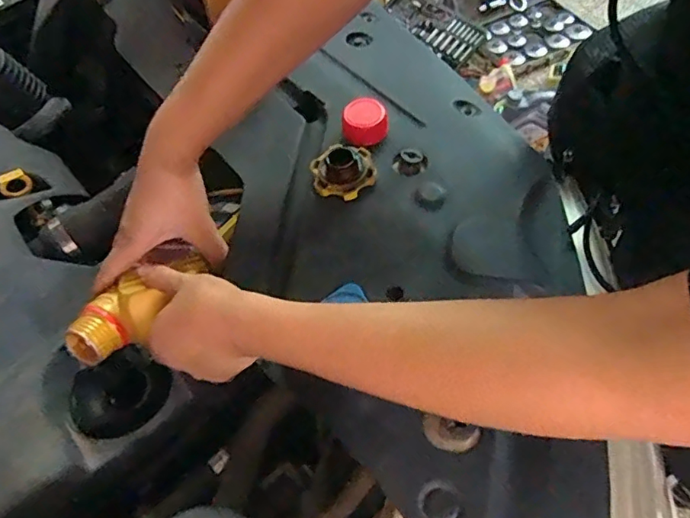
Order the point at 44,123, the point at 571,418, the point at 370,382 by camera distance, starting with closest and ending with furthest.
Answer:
the point at 571,418 < the point at 370,382 < the point at 44,123

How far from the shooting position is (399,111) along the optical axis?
54.5 cm

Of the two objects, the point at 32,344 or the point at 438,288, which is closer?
the point at 438,288

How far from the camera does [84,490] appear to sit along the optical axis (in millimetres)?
454

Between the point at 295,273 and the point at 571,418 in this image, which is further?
the point at 295,273

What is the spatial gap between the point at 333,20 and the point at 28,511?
1.559 ft

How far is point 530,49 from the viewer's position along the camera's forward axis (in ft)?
6.629

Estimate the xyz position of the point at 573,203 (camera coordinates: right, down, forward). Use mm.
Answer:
(216, -53, 491)

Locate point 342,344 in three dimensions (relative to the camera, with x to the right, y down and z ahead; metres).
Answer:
(-0.001, 0.052, 0.321)

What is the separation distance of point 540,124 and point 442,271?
1263mm

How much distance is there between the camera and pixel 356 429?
0.368 m

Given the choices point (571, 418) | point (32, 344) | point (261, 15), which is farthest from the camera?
point (32, 344)

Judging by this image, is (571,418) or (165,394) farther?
(165,394)

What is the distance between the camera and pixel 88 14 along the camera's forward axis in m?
0.801

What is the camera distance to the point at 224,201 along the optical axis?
0.562 m

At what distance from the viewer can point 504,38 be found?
206.1 centimetres

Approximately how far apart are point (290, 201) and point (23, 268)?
28.0 cm

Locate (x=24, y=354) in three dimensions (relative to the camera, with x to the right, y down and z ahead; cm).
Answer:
(-30.1, 8.9, 48.8)

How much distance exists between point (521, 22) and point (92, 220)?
2.035 m

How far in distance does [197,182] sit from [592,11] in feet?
7.585

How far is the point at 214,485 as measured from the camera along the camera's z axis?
0.477 m

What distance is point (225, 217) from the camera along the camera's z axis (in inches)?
20.78

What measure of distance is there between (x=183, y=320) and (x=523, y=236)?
11.68 inches
